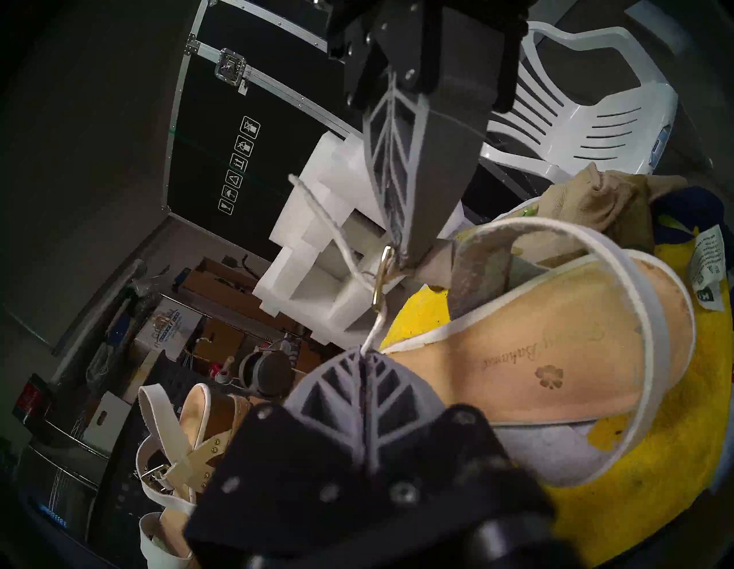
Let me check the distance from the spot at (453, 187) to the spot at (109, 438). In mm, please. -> Somewhere around 2081 mm.
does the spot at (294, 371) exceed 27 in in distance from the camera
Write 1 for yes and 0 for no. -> 0
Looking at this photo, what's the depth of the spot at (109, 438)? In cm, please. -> Roughly 123.7 cm from the viewpoint.
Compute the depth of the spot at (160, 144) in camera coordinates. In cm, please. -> Around 273.7 cm.
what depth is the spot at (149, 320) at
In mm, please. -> I'd say 1790 mm.
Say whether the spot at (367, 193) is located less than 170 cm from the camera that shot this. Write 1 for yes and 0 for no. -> 1
